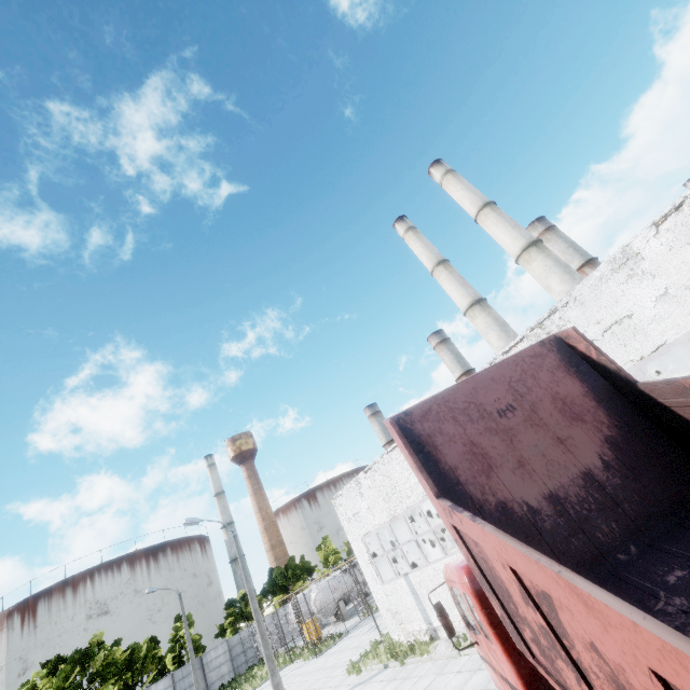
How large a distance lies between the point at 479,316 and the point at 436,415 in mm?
31503

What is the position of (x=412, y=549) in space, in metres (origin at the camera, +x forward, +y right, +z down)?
(21.44, 4.19, 12.70)

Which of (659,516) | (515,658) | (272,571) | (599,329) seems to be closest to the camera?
(659,516)

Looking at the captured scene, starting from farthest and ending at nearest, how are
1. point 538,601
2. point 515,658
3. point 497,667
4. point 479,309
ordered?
1. point 479,309
2. point 497,667
3. point 515,658
4. point 538,601

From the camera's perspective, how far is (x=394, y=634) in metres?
18.0

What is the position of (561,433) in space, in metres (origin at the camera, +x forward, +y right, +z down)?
(4.48, 2.81, 1.16)

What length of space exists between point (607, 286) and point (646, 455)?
319 inches

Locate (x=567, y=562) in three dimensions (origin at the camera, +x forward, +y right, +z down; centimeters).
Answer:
(372, 240, 234)

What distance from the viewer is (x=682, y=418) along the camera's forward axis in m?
4.06

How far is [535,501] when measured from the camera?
407 cm

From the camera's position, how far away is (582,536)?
3838mm

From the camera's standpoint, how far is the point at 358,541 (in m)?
19.9

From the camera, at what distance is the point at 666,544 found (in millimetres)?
3604

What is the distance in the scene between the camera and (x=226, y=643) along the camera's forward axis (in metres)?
39.6

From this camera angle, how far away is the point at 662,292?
31.1ft

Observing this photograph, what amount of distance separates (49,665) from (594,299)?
55515 mm

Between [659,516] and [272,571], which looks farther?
[272,571]

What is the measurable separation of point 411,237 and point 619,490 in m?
38.8

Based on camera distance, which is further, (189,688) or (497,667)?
(189,688)

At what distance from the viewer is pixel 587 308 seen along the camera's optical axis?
1084 centimetres

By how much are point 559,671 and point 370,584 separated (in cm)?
1976

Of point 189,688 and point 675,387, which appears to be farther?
point 189,688

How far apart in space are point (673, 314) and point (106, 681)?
175ft
